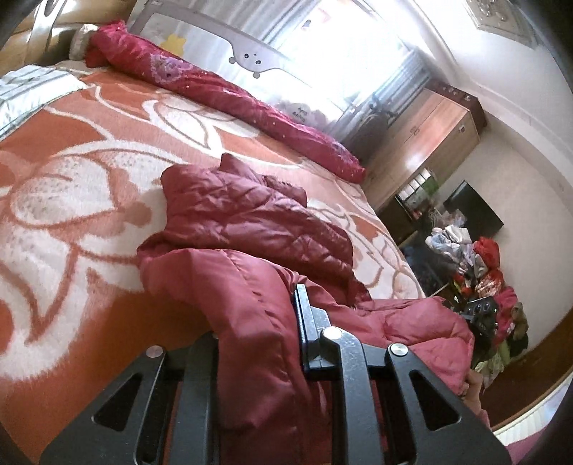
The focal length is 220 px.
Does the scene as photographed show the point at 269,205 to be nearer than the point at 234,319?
No

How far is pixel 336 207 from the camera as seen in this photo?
34.20 inches

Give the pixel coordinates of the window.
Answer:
(336, 46)

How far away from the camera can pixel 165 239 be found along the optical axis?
276 millimetres

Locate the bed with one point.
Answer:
(71, 171)

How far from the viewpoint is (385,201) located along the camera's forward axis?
6.962ft

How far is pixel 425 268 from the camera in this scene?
1.65 meters

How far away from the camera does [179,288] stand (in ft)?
0.32

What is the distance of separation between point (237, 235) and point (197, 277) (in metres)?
0.23

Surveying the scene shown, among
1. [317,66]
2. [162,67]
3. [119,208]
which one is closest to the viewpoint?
[119,208]

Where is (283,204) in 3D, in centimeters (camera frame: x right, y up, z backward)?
(1.3, 5.5, -40.5)

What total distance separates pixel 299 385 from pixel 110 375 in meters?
0.21

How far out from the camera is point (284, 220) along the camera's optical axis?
388 millimetres

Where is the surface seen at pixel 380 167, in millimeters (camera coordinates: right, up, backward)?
(1199, 767, -2264)

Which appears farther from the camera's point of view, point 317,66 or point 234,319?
point 317,66

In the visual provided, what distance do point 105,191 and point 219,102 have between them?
30.48 inches

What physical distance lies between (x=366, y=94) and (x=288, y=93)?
1257 mm

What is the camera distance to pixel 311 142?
1.14 meters

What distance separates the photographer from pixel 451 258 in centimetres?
136.8
